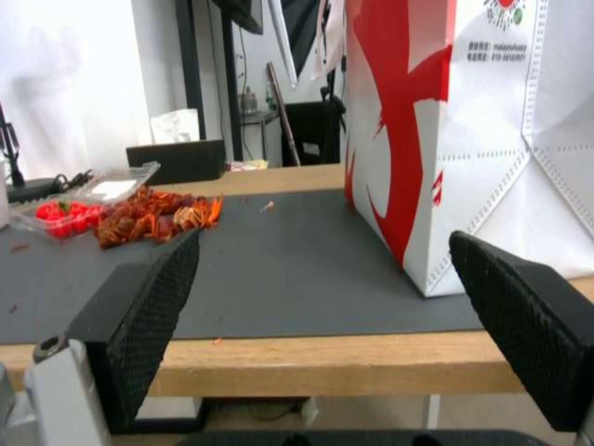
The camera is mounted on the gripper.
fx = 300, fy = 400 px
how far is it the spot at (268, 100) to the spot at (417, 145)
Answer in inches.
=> That's roughly 98.6 inches.
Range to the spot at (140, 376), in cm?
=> Maybe 7.9 centimetres.
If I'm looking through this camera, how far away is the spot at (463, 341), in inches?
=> 8.6 inches from the camera.
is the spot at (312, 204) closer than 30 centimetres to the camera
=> Nope
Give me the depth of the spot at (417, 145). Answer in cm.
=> The spot at (417, 145) sits about 25.6 centimetres away.
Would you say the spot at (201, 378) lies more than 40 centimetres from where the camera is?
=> Nope
